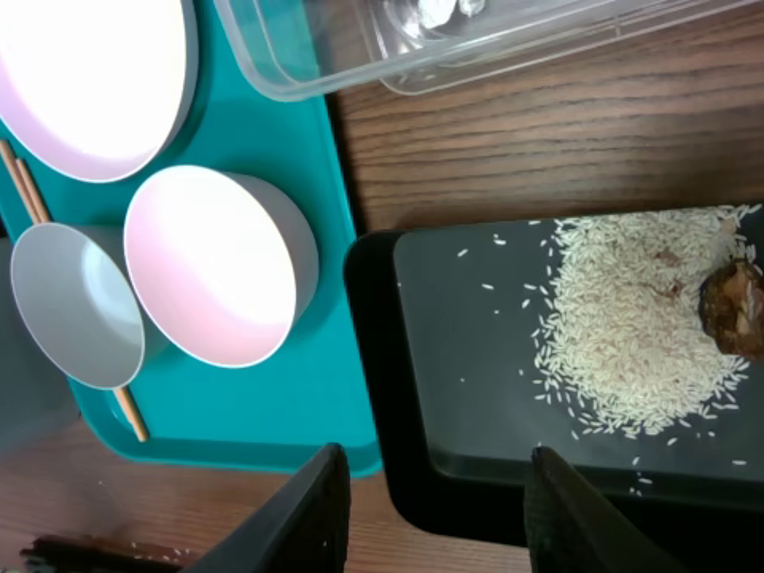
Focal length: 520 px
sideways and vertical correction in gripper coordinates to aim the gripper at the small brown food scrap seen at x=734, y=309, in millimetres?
right: 131 millimetres, down: 33 millimetres

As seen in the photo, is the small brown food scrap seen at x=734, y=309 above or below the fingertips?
above

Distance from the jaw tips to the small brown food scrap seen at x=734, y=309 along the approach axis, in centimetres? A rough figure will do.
~13 centimetres

